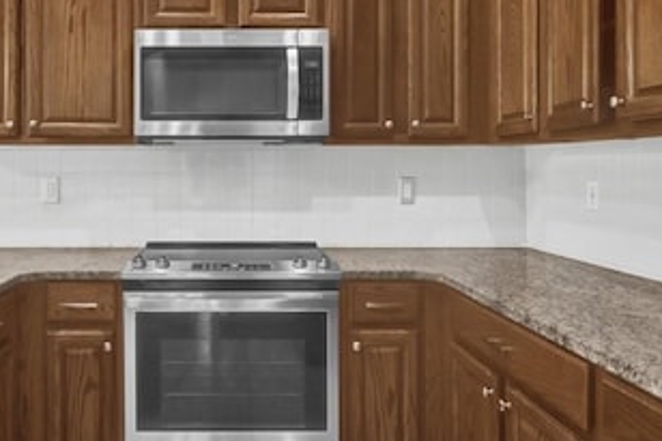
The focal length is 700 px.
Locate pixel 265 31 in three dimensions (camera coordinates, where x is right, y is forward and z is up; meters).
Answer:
(-0.26, 2.63, 0.73)

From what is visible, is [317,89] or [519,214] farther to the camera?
[519,214]

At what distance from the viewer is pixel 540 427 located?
1827 mm

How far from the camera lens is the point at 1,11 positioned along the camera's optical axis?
2.51 m

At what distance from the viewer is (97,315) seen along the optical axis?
2419 millimetres

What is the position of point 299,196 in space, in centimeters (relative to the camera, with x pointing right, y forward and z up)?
(-15, 309, 11)

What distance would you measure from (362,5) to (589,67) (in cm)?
101

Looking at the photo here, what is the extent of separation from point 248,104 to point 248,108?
0.06 feet

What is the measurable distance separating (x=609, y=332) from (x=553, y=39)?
103 cm

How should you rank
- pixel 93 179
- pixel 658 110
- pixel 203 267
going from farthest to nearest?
pixel 93 179 > pixel 203 267 > pixel 658 110

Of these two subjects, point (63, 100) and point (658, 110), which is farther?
point (63, 100)

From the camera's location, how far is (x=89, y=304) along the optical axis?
7.92 ft

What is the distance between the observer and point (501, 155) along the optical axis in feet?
10.6

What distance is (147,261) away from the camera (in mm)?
2545

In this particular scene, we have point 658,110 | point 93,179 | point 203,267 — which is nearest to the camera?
point 658,110

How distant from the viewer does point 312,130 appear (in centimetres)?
266

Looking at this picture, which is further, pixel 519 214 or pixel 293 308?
pixel 519 214

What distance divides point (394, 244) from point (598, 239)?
84 centimetres

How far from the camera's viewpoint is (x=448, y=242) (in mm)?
3228

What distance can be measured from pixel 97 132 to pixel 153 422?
3.62ft

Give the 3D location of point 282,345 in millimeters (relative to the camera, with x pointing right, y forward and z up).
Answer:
(-181, 2497, -434)

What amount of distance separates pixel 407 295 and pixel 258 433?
0.71 meters

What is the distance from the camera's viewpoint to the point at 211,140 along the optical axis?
103 inches
